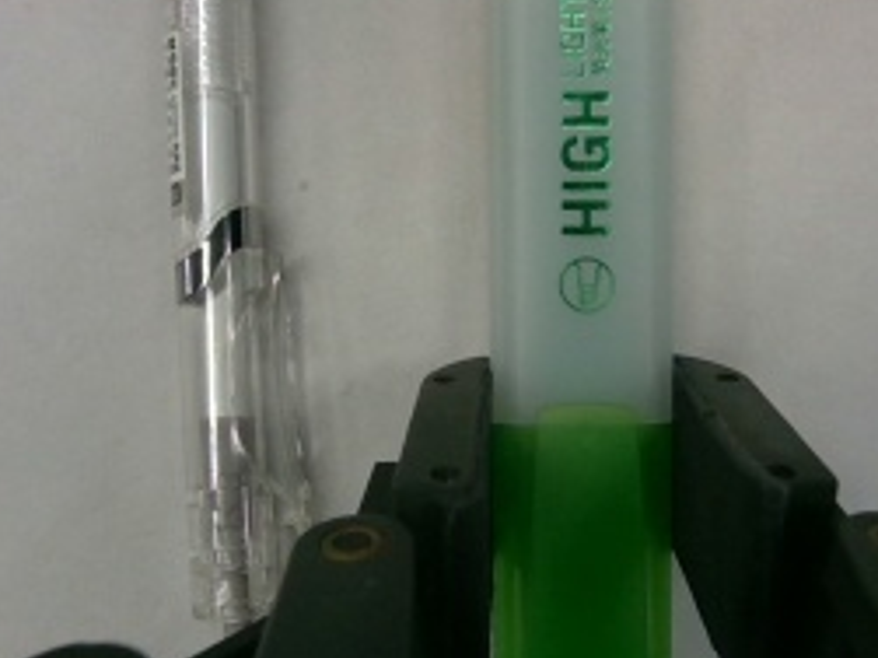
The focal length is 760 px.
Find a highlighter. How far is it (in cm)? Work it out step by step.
Pixel: (582, 85)
Edge pixels: (494, 335), (669, 335)
Size in pixels = 669 - 494 = 175 px
Actual size ≈ 2.0 cm
Depth = focal length × actual size / size in pixels = 760 × 2.0 / 175 = 8.7 cm
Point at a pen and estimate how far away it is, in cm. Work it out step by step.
Pixel: (243, 435)
Edge pixels: (179, 290), (280, 284)
Size in pixels = √((280 - 179)² + (290 - 284)²) = 101 px
Actual size ≈ 1.3 cm
Depth = focal length × actual size / size in pixels = 760 × 1.3 / 101 = 9.8 cm
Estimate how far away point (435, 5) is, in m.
0.111
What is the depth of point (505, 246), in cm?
8.5
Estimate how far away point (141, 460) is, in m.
0.110
